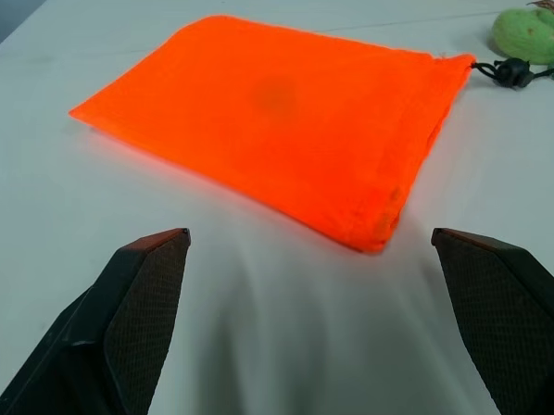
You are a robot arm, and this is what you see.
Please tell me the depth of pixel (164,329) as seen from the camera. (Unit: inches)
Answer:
About 3.2 in.
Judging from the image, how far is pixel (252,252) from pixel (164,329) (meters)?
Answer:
About 0.074 m.
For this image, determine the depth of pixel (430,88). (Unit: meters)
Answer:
About 0.206 m.
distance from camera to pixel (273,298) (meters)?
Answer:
About 0.139 m.
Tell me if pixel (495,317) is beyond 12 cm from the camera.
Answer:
No.
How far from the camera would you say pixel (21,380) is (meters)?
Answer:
About 0.052 m.
